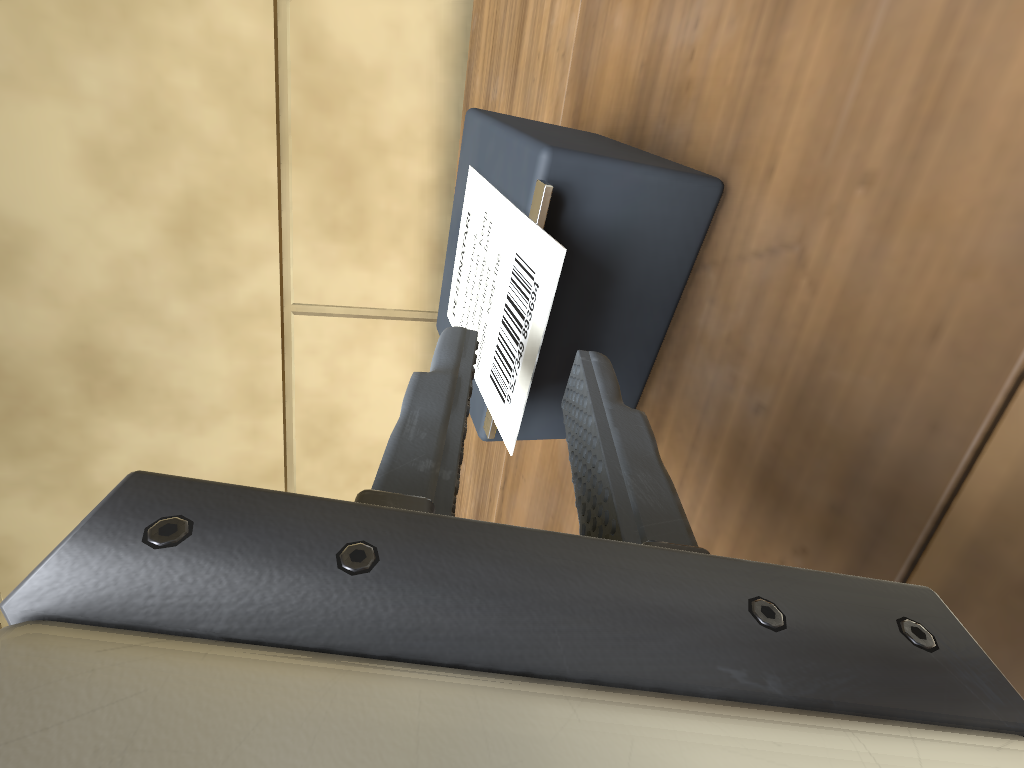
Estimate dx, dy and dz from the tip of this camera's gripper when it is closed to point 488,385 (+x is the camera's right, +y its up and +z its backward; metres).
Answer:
(-0.012, -0.005, -0.049)

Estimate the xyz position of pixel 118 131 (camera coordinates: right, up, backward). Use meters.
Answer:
(-0.365, 0.234, -0.464)

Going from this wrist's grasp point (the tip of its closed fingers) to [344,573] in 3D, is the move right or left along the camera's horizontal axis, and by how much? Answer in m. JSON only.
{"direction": "left", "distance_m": 0.021}

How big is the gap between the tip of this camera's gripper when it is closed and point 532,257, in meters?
0.037

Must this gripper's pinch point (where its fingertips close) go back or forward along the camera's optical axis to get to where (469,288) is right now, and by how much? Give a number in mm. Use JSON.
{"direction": "forward", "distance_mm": 75}

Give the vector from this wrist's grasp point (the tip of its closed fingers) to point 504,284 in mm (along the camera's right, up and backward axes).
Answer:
(-6, 32, -32)

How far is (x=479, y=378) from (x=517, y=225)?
6.8 centimetres

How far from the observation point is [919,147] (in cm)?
12.5

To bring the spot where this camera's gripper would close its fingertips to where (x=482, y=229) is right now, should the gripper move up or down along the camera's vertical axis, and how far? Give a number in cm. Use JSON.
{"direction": "up", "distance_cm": 6.0}

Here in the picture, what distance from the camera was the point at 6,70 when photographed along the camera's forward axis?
0.425 metres

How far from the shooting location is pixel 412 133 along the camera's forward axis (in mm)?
544

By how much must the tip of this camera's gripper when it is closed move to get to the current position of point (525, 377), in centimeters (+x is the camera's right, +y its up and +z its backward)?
(0.2, -0.3, -1.4)

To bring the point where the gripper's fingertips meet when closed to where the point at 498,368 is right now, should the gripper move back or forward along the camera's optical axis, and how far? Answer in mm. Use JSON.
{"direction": "forward", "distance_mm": 38}

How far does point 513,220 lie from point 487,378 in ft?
0.204

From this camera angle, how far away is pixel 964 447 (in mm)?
116

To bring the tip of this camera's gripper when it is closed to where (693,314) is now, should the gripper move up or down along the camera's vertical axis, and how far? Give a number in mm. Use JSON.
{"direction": "up", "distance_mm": 23}

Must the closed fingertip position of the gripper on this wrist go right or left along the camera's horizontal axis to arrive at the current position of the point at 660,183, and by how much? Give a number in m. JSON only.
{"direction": "right", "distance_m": 0.048}

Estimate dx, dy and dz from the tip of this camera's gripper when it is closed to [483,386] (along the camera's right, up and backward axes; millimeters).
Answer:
(-15, -6, -55)

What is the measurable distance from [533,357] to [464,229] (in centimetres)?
10.4

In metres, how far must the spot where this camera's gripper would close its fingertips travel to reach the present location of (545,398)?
0.061
